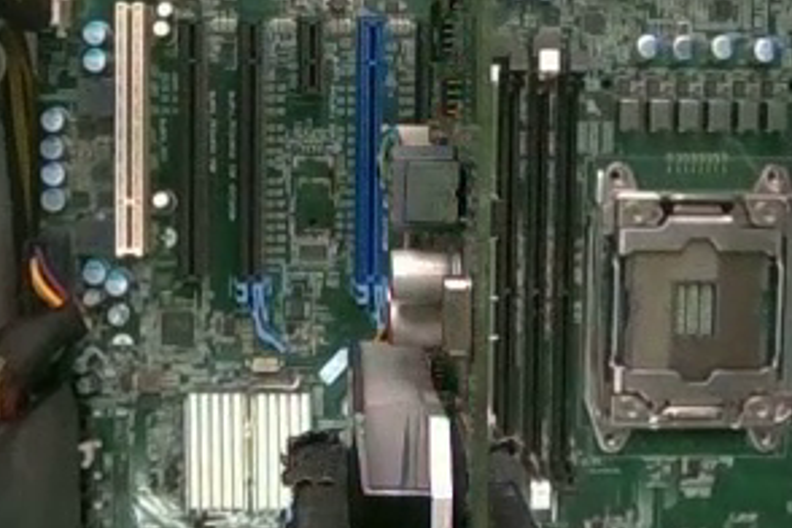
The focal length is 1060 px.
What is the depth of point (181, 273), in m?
0.363
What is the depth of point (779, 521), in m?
0.380
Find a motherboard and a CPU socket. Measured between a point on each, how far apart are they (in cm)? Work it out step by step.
Motherboard: pixel (664, 103), depth ~ 36.9 cm
CPU socket: pixel (688, 278), depth ~ 37.2 cm
Difference across the image ~ 6.2 cm
Depth difference = 37.2 - 36.9 = 0.3 cm
Distance = sqrt(difference across the image**2 + depth difference**2) = sqrt(6.2**2 + 0.3**2) = 6.2 cm
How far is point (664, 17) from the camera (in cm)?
37.0
